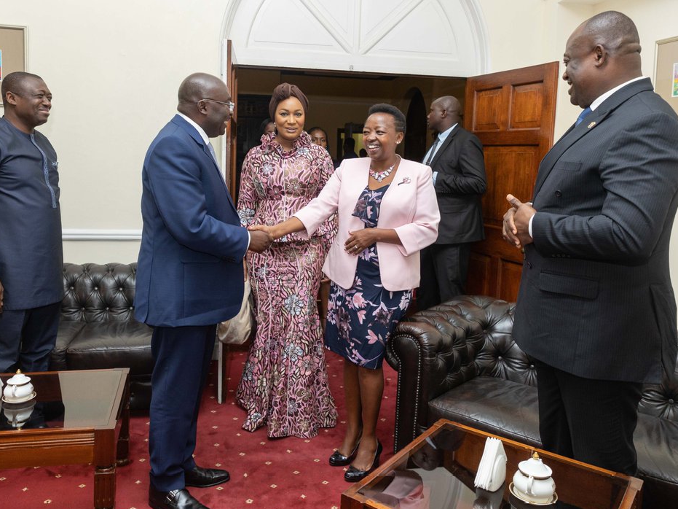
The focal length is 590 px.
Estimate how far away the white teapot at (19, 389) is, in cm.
227.1
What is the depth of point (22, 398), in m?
2.266
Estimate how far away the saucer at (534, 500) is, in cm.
165.6
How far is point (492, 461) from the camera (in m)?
1.742
